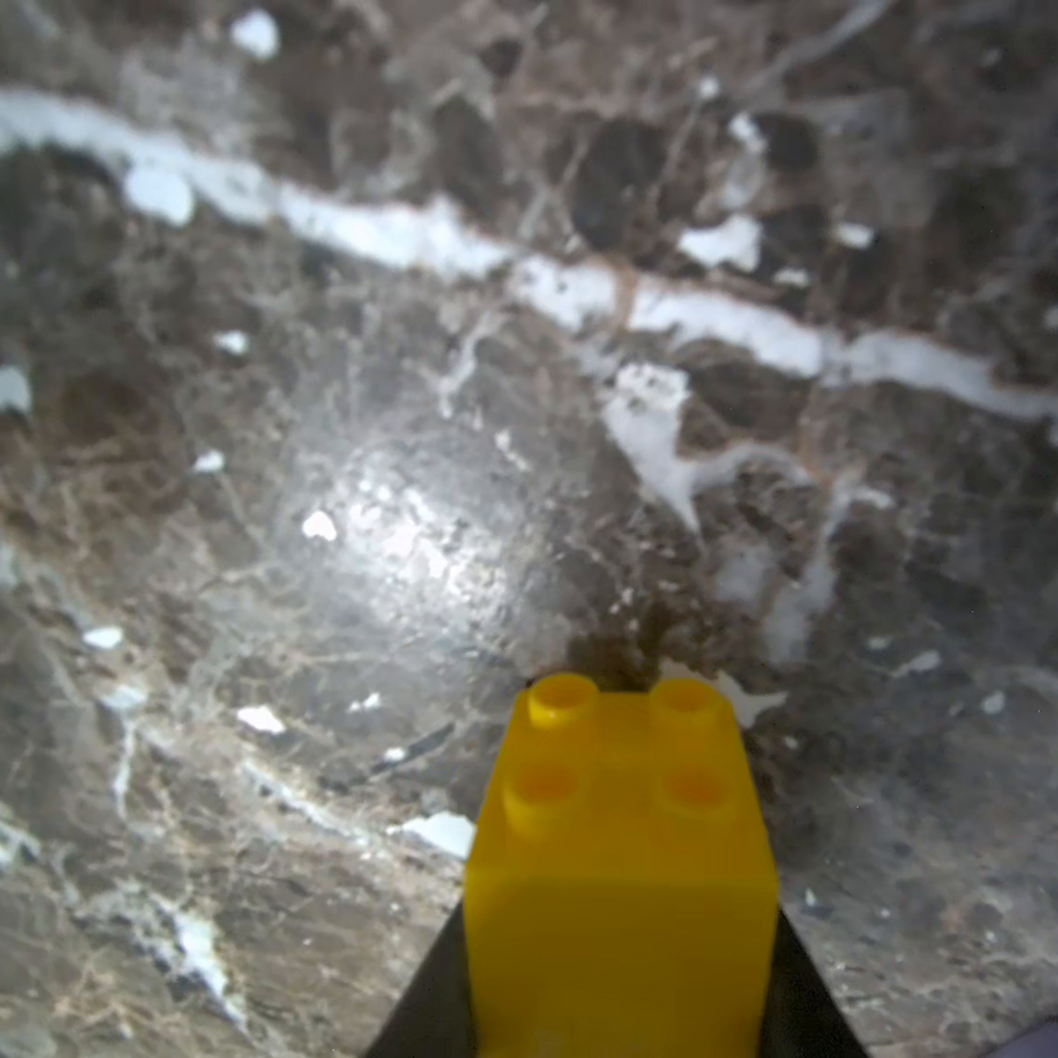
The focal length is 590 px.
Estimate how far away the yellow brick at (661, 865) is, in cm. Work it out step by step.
Real size ≈ 3.2 cm
Edges: (465, 865), (774, 865)
Size in pixels = 774 - 465 = 309 px
Distance from the camera = focal length × real size / size in pixels = 590 × 3.2 / 309 = 6.1 cm
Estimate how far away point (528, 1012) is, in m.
0.064
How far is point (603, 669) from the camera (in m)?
0.088
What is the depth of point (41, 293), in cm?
7.7
